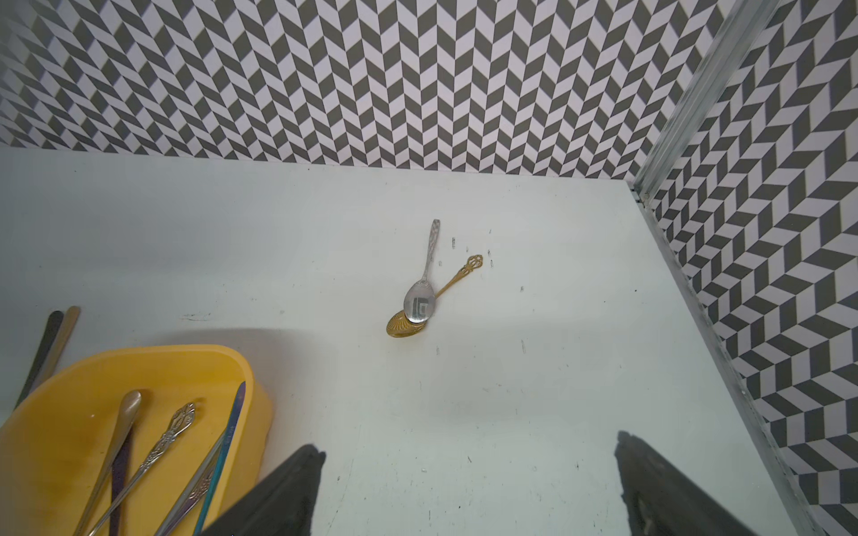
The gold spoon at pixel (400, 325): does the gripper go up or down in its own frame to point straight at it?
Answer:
down
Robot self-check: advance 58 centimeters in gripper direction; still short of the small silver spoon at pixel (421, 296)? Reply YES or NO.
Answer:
NO.
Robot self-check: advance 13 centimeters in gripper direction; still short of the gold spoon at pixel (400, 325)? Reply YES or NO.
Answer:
YES.
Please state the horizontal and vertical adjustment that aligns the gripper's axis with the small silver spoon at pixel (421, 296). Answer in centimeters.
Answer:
left 3.7; down 9.5
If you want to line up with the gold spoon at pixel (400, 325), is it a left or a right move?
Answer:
left
